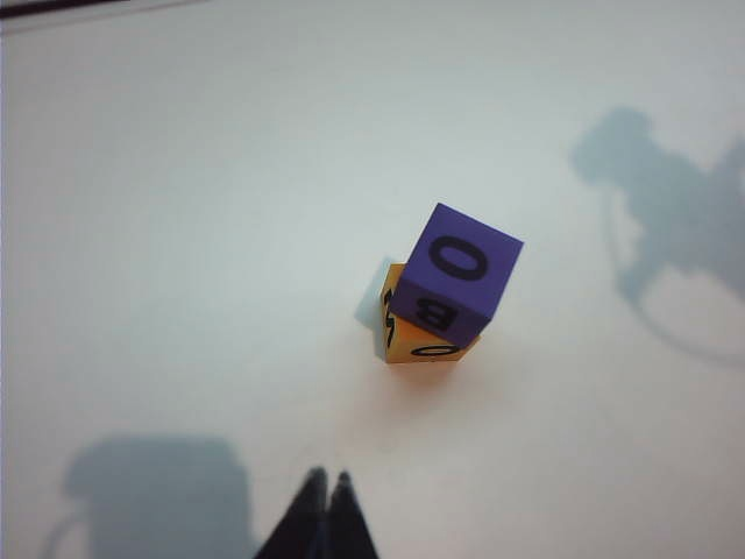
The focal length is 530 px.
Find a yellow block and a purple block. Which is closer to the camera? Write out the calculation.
Yellow block: at (410, 344), depth ≈ 31.5 cm
Purple block: at (461, 262), depth ≈ 27.6 cm
Comparison: 27.6 < 31.5
Closer: purple block
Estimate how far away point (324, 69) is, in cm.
44.6
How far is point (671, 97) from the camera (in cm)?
48.8
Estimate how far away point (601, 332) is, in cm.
38.2
